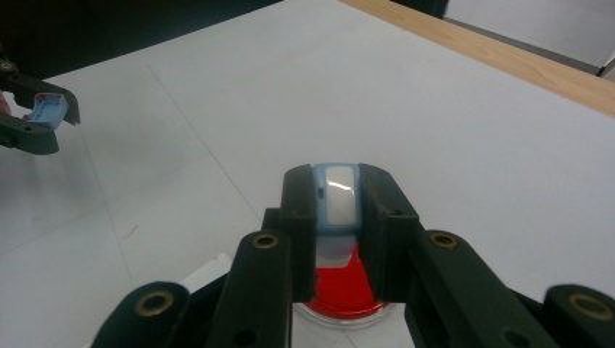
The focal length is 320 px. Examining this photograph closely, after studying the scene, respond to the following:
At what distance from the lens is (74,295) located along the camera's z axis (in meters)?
0.202

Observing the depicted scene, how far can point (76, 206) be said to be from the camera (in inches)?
9.86

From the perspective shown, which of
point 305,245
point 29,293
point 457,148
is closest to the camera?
point 305,245

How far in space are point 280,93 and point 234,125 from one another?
6.4 cm

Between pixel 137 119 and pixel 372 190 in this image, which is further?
pixel 137 119

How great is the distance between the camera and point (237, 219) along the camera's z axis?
232 millimetres

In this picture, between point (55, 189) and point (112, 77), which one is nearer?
point (55, 189)

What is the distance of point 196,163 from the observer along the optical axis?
0.274 m

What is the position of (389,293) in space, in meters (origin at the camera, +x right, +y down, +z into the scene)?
(0.020, 0.030, 0.078)

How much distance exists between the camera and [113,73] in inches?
15.10

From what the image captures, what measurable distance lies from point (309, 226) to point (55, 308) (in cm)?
21.2

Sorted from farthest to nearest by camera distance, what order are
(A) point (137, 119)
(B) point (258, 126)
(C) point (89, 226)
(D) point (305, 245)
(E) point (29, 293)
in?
(A) point (137, 119)
(B) point (258, 126)
(C) point (89, 226)
(E) point (29, 293)
(D) point (305, 245)

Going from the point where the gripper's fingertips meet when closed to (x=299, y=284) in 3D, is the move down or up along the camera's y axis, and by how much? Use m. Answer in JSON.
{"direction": "down", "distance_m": 0.021}

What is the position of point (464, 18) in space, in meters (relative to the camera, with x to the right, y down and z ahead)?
(0.753, -0.741, 1.492)

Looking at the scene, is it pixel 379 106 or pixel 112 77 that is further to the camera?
pixel 112 77

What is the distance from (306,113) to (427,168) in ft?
0.406

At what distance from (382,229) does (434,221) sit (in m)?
0.162

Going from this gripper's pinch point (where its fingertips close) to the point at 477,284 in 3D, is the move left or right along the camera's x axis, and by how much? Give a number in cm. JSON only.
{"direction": "right", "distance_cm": 2.2}

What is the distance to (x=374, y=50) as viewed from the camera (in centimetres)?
37.9

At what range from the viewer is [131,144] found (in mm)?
296

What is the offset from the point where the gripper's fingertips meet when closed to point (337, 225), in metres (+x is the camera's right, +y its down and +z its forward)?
(0.000, 0.008, -0.023)

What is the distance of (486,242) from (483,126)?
0.120m

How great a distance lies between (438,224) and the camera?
0.713 feet

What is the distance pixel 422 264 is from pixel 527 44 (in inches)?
66.85

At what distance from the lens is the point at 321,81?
0.341 metres

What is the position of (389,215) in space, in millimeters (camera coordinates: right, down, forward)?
(19, 10, 74)

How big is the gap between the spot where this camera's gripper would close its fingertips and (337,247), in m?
0.023
